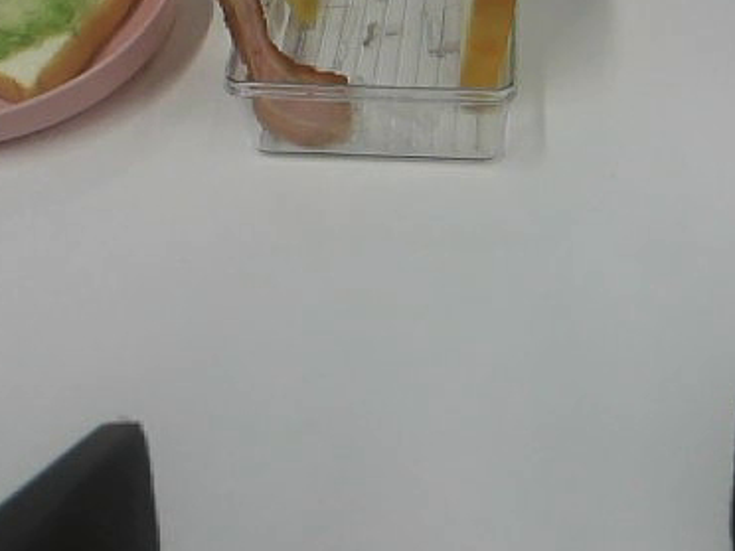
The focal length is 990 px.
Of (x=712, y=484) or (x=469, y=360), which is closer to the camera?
(x=712, y=484)

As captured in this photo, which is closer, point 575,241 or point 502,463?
point 502,463

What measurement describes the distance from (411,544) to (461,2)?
0.309 m

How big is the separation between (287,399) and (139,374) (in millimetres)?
63

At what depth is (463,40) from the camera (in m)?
0.464

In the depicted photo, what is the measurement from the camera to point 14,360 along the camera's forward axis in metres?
0.422

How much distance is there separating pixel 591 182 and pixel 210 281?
0.594ft

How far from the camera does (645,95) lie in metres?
0.490

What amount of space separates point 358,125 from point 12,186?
167 mm

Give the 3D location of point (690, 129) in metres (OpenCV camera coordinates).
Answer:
(0.159, -0.072, 0.474)

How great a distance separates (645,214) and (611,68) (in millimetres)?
100

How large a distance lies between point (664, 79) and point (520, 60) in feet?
0.246

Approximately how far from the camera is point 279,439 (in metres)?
0.391

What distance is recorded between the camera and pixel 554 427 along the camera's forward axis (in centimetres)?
38.4

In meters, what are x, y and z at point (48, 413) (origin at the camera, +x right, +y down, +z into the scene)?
(-0.126, 0.054, 0.405)

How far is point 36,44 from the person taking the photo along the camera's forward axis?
1.646ft

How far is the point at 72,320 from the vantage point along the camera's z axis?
1.418 ft

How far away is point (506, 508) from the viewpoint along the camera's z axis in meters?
0.366

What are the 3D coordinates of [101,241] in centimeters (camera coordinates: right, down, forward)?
(-12.0, -1.6, 45.7)

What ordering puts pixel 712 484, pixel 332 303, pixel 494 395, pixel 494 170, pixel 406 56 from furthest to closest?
pixel 406 56, pixel 494 170, pixel 332 303, pixel 494 395, pixel 712 484

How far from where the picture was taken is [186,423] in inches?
15.66

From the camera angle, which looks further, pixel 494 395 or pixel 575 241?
pixel 575 241

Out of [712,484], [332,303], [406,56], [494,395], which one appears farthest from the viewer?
[406,56]
